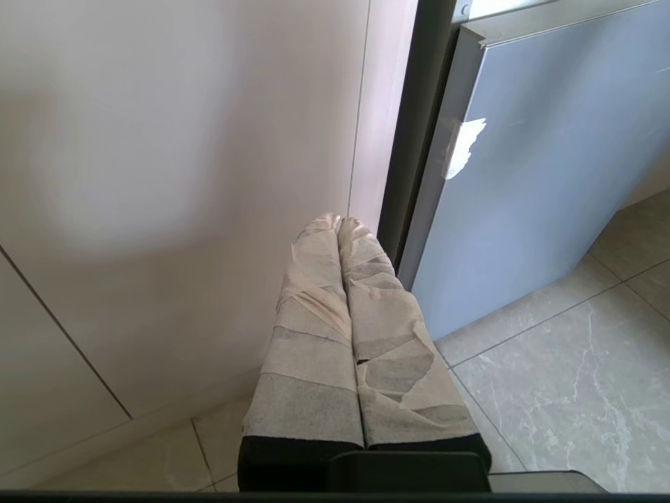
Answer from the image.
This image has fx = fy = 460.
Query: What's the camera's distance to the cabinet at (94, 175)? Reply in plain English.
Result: It's 41.8 centimeters away.
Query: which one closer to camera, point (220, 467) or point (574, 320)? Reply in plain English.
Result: Should be point (220, 467).
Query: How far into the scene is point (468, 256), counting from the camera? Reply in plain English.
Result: I'd estimate 85.3 centimeters.
